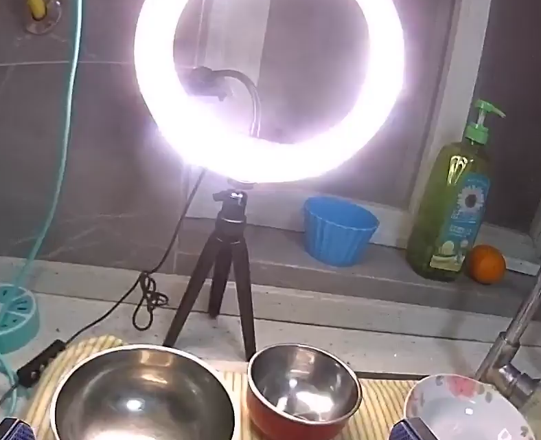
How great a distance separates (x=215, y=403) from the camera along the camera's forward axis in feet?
1.049

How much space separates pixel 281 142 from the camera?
0.419 meters

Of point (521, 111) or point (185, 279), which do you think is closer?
point (185, 279)

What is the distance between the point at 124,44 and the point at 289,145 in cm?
22.8

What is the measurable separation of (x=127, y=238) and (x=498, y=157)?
67.5 centimetres

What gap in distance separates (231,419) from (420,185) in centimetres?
52.6

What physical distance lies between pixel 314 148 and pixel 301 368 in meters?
0.224

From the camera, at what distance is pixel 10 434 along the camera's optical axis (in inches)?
3.04

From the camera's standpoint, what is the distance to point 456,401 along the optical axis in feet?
1.431

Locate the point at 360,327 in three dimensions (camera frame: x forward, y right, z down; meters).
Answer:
(0.615, 0.138, 0.158)

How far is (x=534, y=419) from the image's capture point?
44.5cm

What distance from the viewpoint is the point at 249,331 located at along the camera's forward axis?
19.38 inches

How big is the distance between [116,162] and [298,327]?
33.8 centimetres

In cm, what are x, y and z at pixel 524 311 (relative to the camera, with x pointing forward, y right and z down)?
(46.6, 33.1, 9.9)

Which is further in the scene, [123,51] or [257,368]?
[123,51]

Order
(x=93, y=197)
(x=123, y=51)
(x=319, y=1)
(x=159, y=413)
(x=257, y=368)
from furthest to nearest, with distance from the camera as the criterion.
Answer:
(x=319, y=1) > (x=93, y=197) > (x=123, y=51) > (x=257, y=368) > (x=159, y=413)

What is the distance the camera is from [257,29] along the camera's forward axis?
1.848 ft

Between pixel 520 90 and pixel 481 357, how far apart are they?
1.596 feet

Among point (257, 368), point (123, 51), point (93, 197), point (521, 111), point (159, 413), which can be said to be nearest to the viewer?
point (159, 413)

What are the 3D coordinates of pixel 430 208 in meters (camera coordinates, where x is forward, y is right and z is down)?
(0.625, 0.248, -0.025)

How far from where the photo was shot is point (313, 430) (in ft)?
1.060

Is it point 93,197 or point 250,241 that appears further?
point 250,241

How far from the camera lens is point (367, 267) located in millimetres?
623
